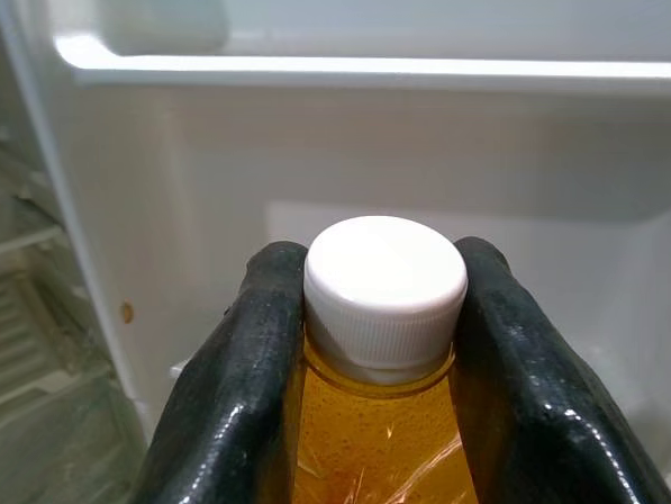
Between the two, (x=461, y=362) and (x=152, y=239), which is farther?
(x=152, y=239)

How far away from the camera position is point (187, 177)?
29.1 centimetres

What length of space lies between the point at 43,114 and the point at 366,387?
22.0 cm

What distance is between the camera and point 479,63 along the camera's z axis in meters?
0.19

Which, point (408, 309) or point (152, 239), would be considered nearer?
point (408, 309)

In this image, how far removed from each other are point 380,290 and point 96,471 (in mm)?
670

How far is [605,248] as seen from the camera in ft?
0.85

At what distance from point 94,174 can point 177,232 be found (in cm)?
7.0

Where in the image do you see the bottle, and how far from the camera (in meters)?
(377,455), 0.090 meters

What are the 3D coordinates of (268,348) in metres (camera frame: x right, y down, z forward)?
(-0.009, 0.013, 0.061)

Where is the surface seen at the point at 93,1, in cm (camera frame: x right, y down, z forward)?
(-11.4, -11.8, 20.9)

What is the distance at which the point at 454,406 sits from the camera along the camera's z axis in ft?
0.27

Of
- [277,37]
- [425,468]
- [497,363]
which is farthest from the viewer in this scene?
[277,37]

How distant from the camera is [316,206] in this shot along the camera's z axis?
0.29 metres

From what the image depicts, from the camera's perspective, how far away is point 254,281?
0.07 m

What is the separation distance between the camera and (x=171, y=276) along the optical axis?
1.040ft

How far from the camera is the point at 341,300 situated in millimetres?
70
